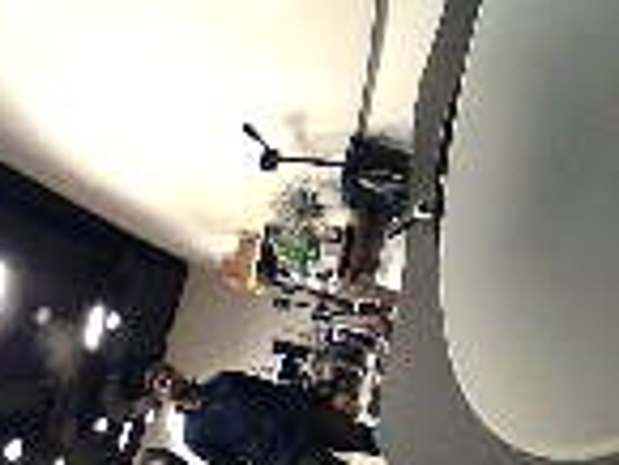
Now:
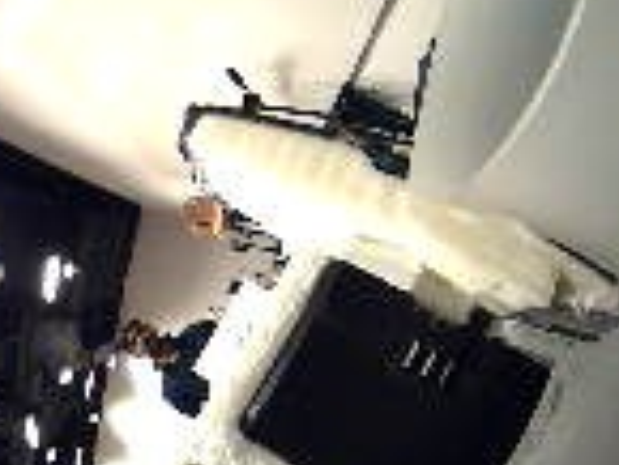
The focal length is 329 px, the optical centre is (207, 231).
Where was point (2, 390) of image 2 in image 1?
[36, 430]
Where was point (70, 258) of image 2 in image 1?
[114, 309]
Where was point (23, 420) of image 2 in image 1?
[53, 461]
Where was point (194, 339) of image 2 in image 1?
[220, 386]
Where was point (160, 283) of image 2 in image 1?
[202, 342]
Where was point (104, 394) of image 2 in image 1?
[139, 450]
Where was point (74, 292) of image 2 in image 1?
[117, 343]
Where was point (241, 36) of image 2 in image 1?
[251, 94]
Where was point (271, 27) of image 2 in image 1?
[275, 85]
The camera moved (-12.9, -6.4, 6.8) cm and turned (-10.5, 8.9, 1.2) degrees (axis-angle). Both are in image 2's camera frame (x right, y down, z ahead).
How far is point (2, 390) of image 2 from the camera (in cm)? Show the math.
Same point in image 1: (36, 430)
Lens distortion: too large to triangulate
Depth ≈ 363.9 cm
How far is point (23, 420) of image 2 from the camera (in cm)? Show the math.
Same point in image 1: (53, 461)
Lens distortion: too large to triangulate
Depth ≈ 370.5 cm
